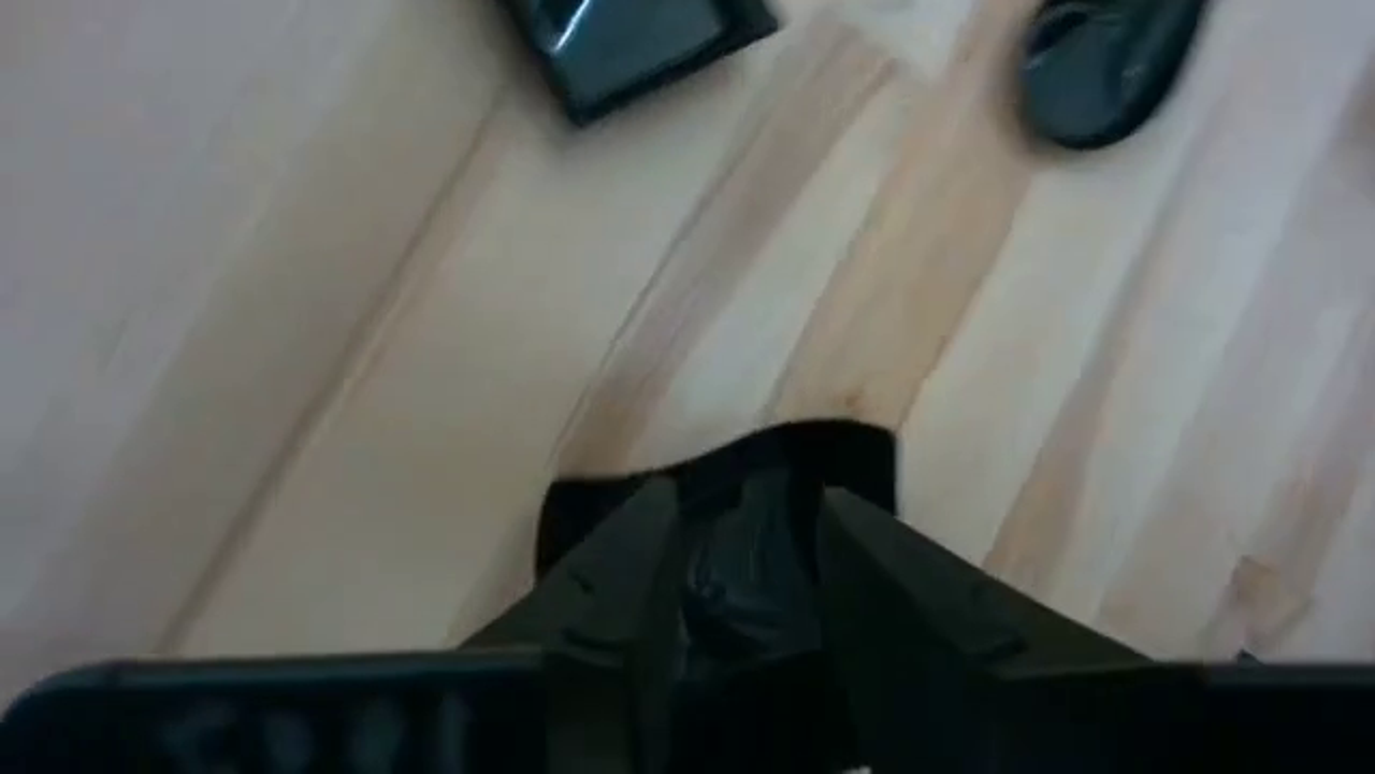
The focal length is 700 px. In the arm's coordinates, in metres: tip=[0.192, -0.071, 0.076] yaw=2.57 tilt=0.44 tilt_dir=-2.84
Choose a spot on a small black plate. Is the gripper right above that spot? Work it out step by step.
Small black plate: pixel (742, 564)
Going straight down, the gripper lands at: (649, 461)
Offset right in the picture ≈ 0.023 m
Offset up in the picture ≈ -0.026 m
Picture right, in the arm's axes = (cos(yaw), sin(yaw)) = (cos(2.57), sin(2.57)) = (-0.841, 0.541)
Picture up, in the arm's axes = (-sin(yaw), cos(yaw)) = (-0.541, -0.841)
Move = offset right * picture right + offset up * picture up = 0.023 * (-0.841, 0.541) + (-0.026) * (-0.541, -0.841) = (-0.005, 0.034) m
New position = tip + move = (0.192, -0.071) + (-0.005, 0.034) = (0.187, -0.037) m
Length of the move = sqrt((-0.005)^2 + 0.034^2) = 0.034 m
Lined up (within 0.02 m)? 0.034 >= 0.02, so no
